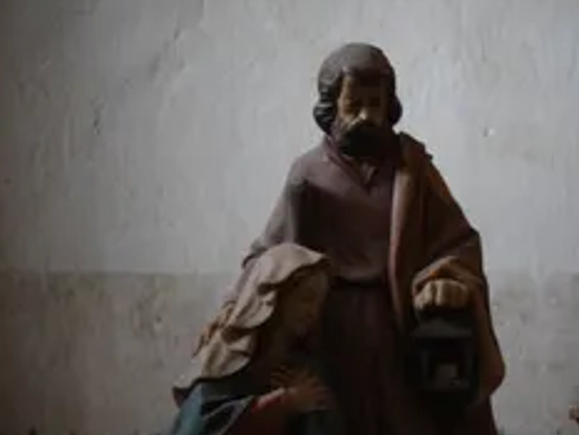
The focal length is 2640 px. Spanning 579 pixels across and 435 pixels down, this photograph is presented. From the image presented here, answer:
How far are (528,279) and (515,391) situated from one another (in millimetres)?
280

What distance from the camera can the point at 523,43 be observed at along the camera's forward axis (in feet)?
21.8

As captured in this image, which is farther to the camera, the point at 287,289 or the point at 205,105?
the point at 205,105

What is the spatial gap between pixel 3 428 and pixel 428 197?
5.57 ft

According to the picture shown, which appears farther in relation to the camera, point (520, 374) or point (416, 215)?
point (520, 374)

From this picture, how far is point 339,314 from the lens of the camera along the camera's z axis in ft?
17.1

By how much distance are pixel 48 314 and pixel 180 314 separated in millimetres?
337

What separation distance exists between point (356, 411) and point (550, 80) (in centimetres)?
174

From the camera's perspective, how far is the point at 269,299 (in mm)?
5079

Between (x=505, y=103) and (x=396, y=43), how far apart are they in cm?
31

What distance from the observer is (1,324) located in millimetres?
6675

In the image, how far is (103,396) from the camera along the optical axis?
666 cm

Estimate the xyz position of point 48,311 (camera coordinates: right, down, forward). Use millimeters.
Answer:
(-609, 239, 6681)

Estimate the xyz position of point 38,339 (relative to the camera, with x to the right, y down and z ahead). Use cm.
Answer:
(-63, 31, 667)

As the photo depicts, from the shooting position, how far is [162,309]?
6.65m

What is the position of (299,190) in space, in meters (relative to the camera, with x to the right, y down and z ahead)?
(0.02, -0.06, 5.34)

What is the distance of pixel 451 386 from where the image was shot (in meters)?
5.18

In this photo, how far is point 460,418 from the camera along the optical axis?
5.22 meters

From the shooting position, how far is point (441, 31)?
6.66 m

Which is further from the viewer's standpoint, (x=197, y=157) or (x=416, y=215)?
(x=197, y=157)

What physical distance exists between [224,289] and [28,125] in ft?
2.16
